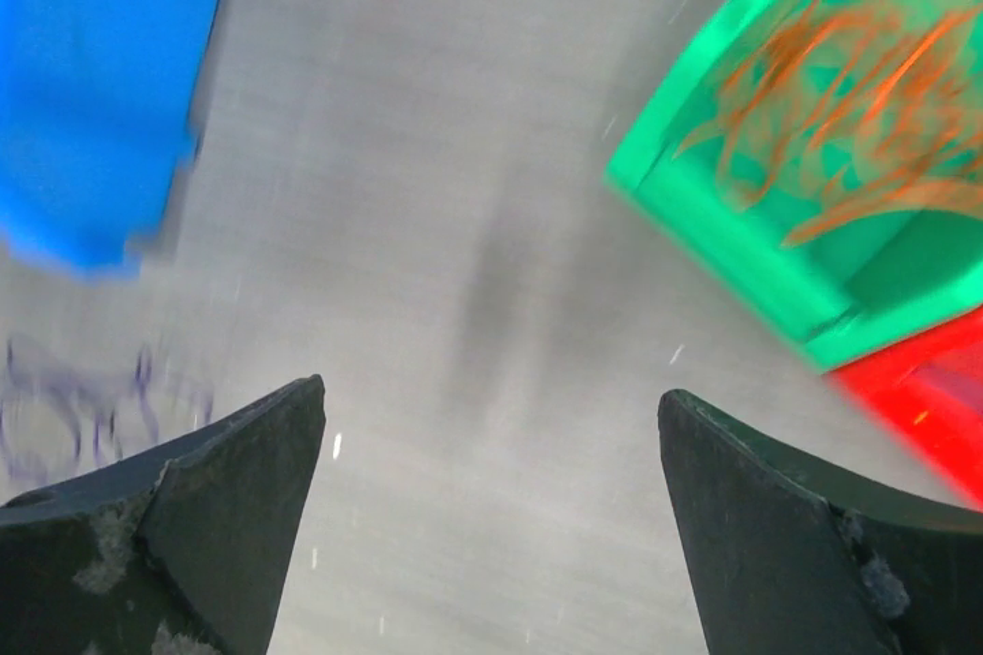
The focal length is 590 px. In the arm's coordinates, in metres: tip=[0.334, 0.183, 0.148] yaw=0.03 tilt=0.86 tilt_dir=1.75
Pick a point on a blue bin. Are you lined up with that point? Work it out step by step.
Blue bin: at (64, 139)
Where the gripper would land if it went straight down: (541, 355)
Error right in the picture ≈ -0.183 m
Error up in the picture ≈ 0.090 m
Picture right, in the arm's axes = (cos(yaw), sin(yaw)) = (cos(0.03), sin(0.03)) = (1.000, 0.030)
Picture up, in the arm's axes = (-sin(yaw), cos(yaw)) = (-0.030, 1.000)
Move = error right × picture right + error up × picture up = -0.183 × (1.000, 0.030) + 0.090 × (-0.030, 1.000) = (-0.186, 0.085) m
Target = tip + move = (0.334, 0.183) + (-0.186, 0.085) = (0.148, 0.268) m
Length of the move = √((-0.186)² + 0.085²) = 0.205 m
Lined up (within 0.02 m)? 0.205 ≥ 0.02, so no
